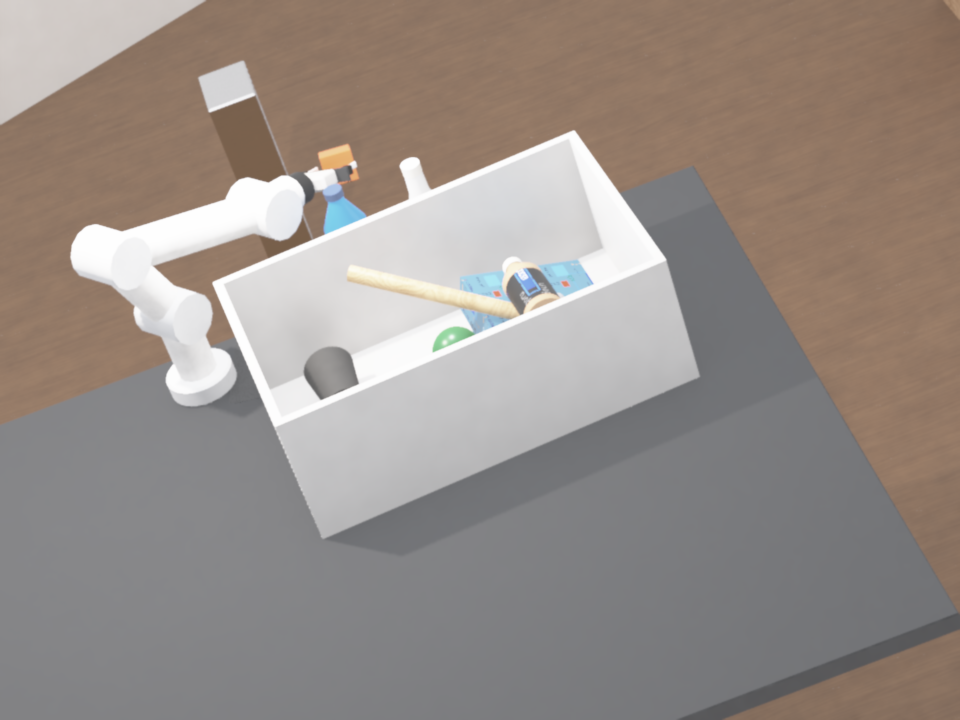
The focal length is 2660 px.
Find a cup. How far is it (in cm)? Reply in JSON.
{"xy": [330, 372], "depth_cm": 402.0}
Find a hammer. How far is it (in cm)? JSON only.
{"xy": [432, 292], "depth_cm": 393.7}
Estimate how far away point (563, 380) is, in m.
3.82
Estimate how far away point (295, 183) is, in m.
4.19
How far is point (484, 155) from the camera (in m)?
6.23
